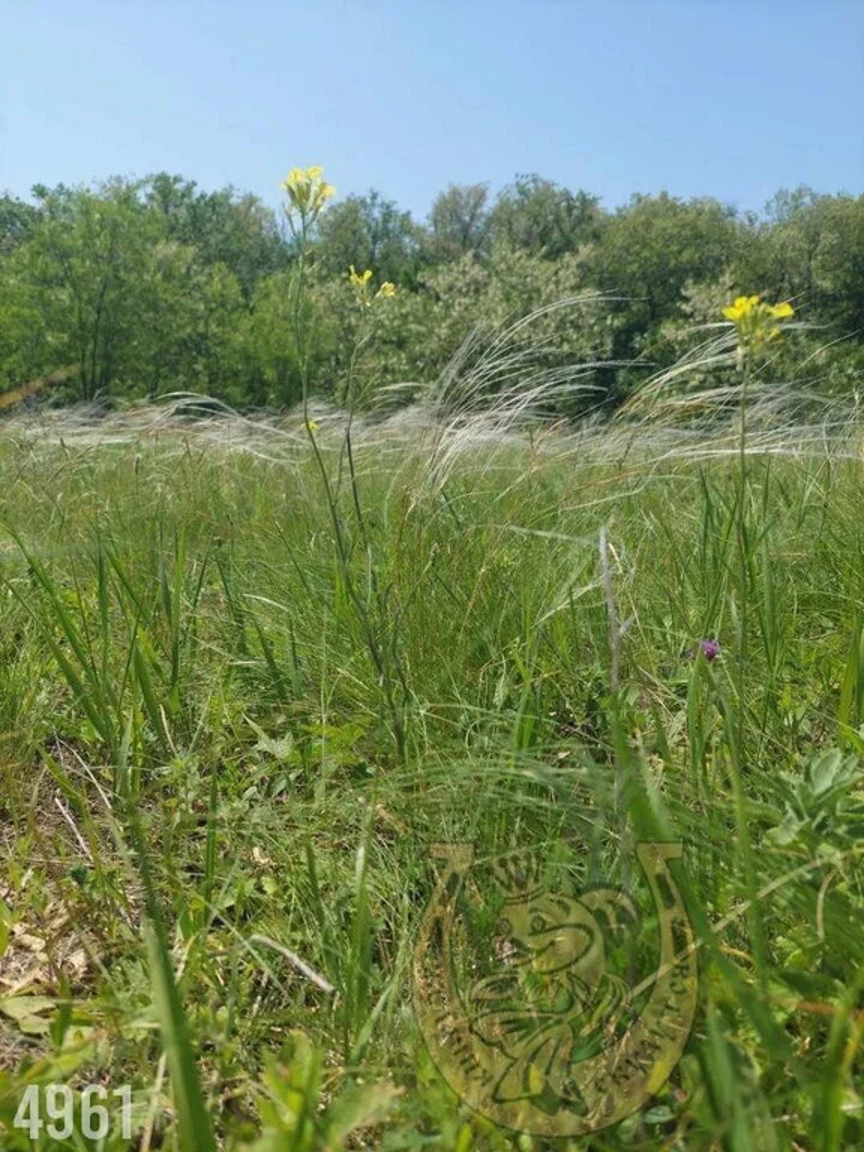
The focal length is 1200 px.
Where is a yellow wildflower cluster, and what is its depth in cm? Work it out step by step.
Pixel: (756, 320)
Endpoints: (732, 323), (794, 314)
Apparent span = sqrt((794 - 732)**2 + (323 - 314)**2) = 63 px
Actual span ~ 3.2 cm
Distance from the camera = focal length * actual span / apparent span = 1200 * 3.2 / 63 = 61.0 cm
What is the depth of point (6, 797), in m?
0.766
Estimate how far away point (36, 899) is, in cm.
67.8
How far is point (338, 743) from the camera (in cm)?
78.9
